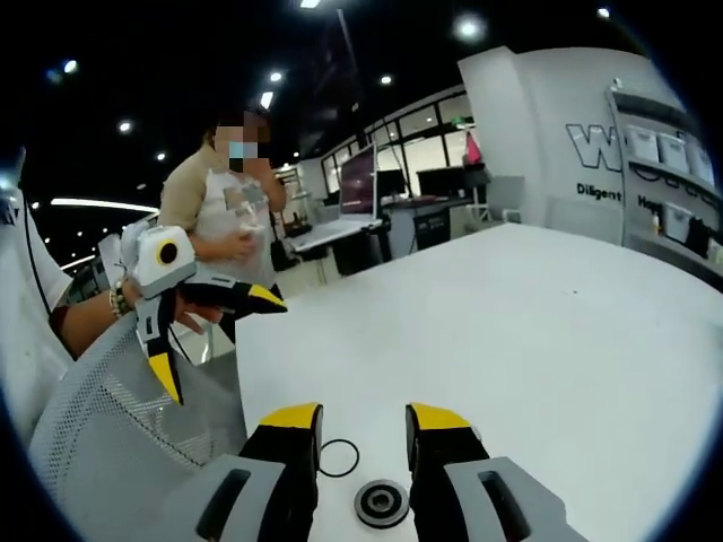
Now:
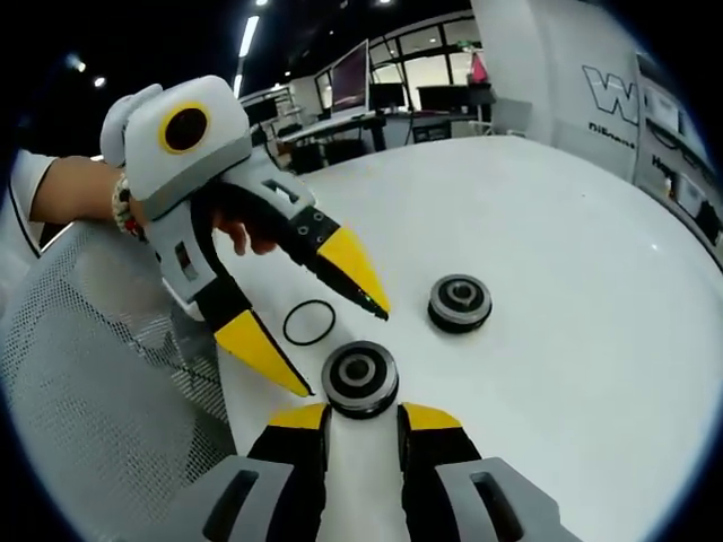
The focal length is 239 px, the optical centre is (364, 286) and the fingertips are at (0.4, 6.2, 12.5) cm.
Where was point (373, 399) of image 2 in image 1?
[392, 519]
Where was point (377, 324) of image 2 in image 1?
[393, 462]
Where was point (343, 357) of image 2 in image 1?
[371, 492]
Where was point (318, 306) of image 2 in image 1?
[344, 445]
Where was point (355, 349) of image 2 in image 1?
[379, 486]
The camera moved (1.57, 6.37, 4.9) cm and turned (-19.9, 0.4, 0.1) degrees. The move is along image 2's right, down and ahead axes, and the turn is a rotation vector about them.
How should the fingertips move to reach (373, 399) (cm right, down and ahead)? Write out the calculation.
Same point in image 1: (392, 519)
Lens distortion: too large to triangulate
Depth ≈ 11.3 cm
Right of the camera ≈ 0.5 cm
Down from the camera ≈ 5.8 cm
From the fingertips = (right, down, depth) − fingertips = (0.5, 5.8, 11.3) − (0.4, 6.2, 12.5) = (0.1, -0.4, -1.2) cm
Would the fingertips close on that exact spot? yes
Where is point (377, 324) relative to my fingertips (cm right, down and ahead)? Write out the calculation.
Same point in image 1: (393, 462)
Lens distortion: too large to triangulate
Depth ≈ 16.8 cm
Right of the camera = (x − centre x) × depth / focal length = (377 − 364) × 16.8 / 239 = 0.9 cm
Down from the camera = (y − centre y) × depth / focal length = (324 − 286) × 16.8 / 239 = 2.7 cm
From the fingertips = (right, down, depth) − fingertips = (0.9, 2.7, 16.8) − (0.4, 6.2, 12.5) = (0.5, -3.5, 4.3) cm
Would the fingertips close on that exact spot? no
